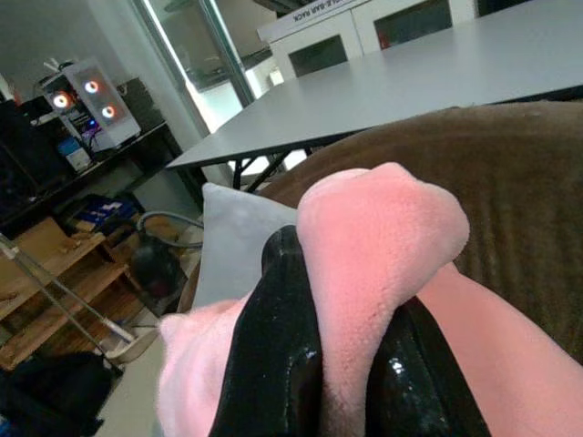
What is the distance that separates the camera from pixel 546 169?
0.416m

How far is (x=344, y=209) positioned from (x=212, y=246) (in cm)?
43.1

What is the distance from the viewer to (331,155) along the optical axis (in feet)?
2.048

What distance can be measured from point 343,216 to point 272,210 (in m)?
0.431

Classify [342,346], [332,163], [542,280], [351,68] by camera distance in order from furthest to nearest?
[351,68] > [332,163] > [542,280] > [342,346]

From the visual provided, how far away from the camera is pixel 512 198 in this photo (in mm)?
439

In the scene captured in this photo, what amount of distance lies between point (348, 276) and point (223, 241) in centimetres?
42.8

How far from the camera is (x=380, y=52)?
1.162 meters

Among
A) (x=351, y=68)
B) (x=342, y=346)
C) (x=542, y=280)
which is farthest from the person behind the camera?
(x=351, y=68)

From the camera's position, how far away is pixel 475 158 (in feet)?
1.554

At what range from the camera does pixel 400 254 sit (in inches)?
2.38

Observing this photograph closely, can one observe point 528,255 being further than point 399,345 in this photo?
Yes

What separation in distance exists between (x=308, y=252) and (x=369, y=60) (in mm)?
1181

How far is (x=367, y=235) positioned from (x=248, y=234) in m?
0.420

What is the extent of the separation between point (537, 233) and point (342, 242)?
0.449 m

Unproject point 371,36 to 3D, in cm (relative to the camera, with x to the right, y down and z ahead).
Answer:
(25.3, -57.5, 117.4)

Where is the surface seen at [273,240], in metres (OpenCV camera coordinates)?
(-0.004, 0.005, 0.081)

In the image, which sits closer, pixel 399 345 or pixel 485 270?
pixel 399 345

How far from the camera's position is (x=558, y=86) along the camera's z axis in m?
0.493

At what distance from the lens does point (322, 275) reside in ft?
0.208

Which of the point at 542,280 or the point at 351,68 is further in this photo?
the point at 351,68

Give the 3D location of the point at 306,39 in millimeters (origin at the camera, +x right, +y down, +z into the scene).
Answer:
(50, -618, 1281)

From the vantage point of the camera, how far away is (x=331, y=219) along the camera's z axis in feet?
0.219
